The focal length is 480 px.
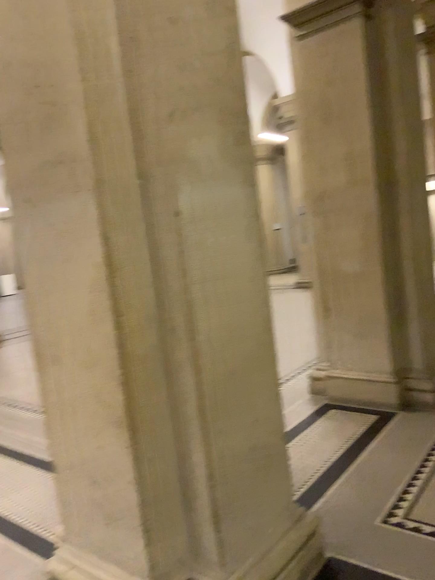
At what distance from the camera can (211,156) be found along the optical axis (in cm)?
185

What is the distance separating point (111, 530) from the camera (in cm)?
188

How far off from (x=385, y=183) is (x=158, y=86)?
103 inches

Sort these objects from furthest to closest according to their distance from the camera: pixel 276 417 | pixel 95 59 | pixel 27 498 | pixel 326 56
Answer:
pixel 326 56, pixel 27 498, pixel 276 417, pixel 95 59

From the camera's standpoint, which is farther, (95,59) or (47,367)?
(47,367)

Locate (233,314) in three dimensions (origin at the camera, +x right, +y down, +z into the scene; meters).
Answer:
(0.06, 0.11, 1.93)

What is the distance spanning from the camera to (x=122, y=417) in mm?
1738

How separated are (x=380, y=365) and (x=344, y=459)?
1.08 m

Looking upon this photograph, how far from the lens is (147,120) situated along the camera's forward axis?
1.66 meters

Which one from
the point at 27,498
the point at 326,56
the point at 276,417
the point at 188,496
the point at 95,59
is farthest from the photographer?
the point at 326,56

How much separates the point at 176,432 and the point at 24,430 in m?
2.90

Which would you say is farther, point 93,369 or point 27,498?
point 27,498

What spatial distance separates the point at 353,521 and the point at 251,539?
2.47 feet

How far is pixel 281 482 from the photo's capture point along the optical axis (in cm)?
214

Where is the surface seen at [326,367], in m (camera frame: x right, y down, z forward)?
(0.94, 0.69, 4.20)

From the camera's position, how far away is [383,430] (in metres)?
3.44

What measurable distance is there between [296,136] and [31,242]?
284 centimetres

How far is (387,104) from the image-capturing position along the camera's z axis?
12.2 ft

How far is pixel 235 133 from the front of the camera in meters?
1.98

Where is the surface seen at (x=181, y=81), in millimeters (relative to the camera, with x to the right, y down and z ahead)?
(-134, -745, 1735)

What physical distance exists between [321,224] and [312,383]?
141 cm

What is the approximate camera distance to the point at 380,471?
2.89m

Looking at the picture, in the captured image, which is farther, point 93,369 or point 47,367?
point 47,367
